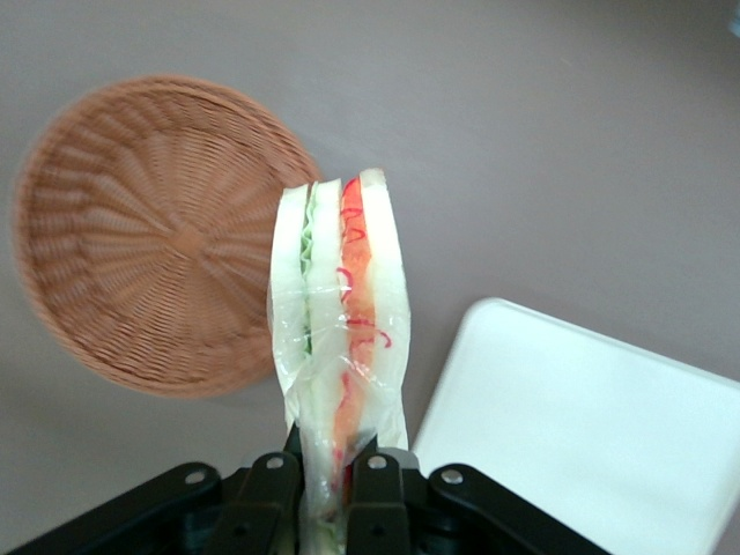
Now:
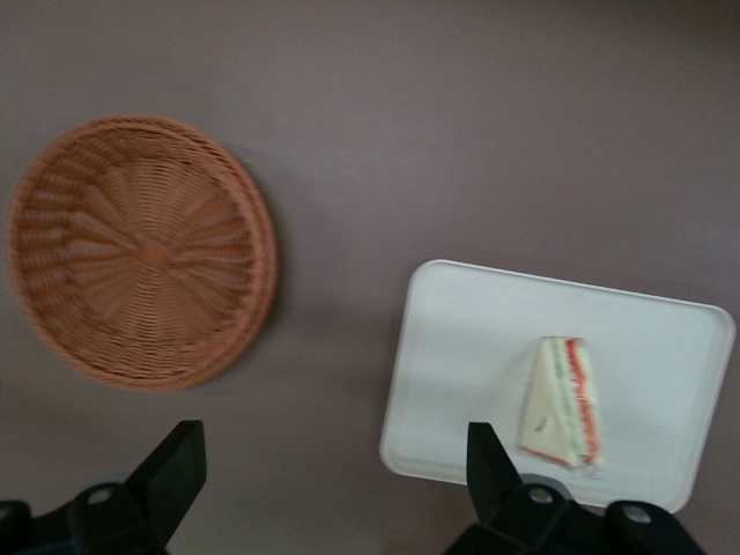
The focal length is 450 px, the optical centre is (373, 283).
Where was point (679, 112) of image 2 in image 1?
out of view
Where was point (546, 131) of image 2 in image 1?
[633, 184]
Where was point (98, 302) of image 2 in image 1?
[111, 282]
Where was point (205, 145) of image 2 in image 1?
[277, 131]
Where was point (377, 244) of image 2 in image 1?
[436, 271]
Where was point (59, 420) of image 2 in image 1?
[38, 407]
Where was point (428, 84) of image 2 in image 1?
[523, 110]
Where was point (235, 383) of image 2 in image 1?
[251, 395]
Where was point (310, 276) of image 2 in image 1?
hidden
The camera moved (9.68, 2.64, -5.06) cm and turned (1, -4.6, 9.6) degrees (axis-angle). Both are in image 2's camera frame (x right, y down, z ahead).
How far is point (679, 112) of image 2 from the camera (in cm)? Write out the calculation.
In image 1: out of view, so can't triangulate
Depth by eye ≈ 49.3 cm
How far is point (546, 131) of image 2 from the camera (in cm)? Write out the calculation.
In image 1: (633, 184)
Lens distortion: small
Corrected for the turn = (633, 184) rotated by (-1, 4.6, -9.6) degrees = (661, 141)
Parallax in x = 661 - 546 = 115 px
Pixels from centre = 661 - 373 = 288 px
Depth = (focal length · move right - pixels from centre · move ahead) / parallax = (450 · 9.68 - 288 · (-5.06)) / 115 = (4356 - (-1457.28)) / 115 = 5813.28 / 115 = 50.6 cm
